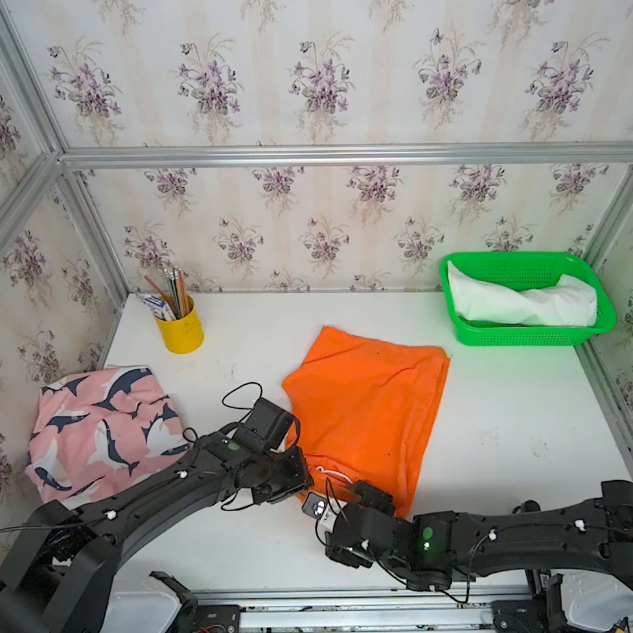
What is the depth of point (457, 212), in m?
1.11
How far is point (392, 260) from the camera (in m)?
1.21
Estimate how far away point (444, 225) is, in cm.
113.6
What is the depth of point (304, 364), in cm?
107.8
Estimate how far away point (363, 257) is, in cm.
120.0
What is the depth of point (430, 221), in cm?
113.0
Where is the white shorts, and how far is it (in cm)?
(567, 300), 109.7 cm
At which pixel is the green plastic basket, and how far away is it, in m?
(521, 273), 1.228 m
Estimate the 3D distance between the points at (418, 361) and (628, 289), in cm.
50.5
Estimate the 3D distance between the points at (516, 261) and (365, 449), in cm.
63.1
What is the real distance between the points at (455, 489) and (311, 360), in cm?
40.8
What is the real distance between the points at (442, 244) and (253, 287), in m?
0.50
